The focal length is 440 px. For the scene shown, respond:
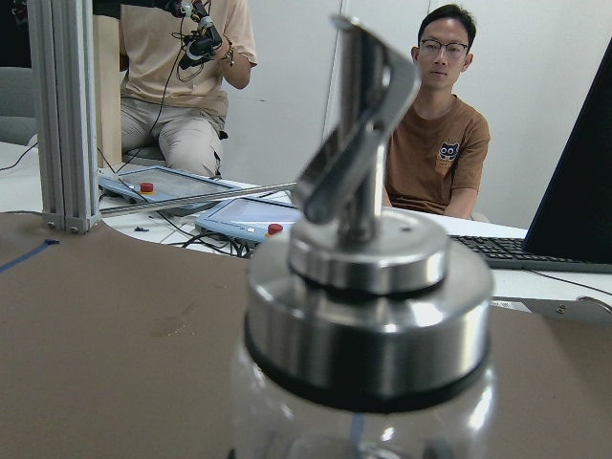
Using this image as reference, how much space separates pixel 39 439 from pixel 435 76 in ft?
4.824

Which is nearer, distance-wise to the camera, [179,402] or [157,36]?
[179,402]

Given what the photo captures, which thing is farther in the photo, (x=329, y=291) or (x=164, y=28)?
(x=164, y=28)

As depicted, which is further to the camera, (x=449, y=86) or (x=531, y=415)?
(x=449, y=86)

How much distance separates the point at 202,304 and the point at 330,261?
11.66 inches

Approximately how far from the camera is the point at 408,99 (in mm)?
202

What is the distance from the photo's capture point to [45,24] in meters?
0.490

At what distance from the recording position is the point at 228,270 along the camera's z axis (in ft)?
1.793

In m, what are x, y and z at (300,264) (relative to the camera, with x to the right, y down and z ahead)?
(-0.003, 0.018, 0.218)

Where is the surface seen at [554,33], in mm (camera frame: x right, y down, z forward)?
(1189, -935, 2120)

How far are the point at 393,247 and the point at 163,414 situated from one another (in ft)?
0.736

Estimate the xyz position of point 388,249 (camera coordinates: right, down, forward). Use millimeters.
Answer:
(39, 10, 211)

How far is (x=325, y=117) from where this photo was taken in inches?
94.38

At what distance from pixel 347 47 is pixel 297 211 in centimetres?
81.9

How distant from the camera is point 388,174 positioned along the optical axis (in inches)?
63.11

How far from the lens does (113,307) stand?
442 millimetres

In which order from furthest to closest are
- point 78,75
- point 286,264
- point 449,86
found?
point 449,86 → point 78,75 → point 286,264

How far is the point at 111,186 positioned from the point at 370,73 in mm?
944

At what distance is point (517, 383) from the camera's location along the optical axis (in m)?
0.409

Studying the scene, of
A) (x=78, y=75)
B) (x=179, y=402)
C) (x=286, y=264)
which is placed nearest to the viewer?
(x=286, y=264)

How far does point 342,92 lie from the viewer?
201mm

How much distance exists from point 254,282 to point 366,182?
0.251 feet

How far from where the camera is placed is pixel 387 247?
21.3 centimetres
